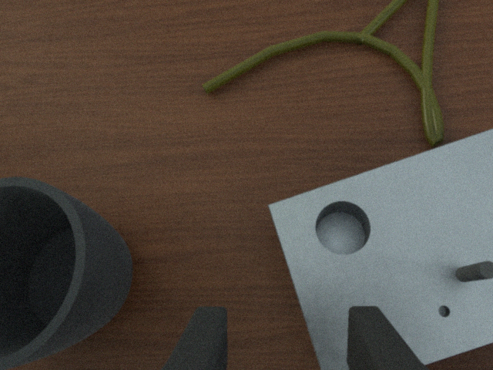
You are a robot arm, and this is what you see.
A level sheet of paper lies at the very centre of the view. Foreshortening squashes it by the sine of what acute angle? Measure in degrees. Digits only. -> 70
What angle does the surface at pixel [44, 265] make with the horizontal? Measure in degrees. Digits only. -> 0
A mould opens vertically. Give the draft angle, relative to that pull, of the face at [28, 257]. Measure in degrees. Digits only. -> 15
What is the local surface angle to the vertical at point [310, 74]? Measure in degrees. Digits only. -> 90
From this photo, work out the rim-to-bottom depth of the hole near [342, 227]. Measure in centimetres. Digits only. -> 2
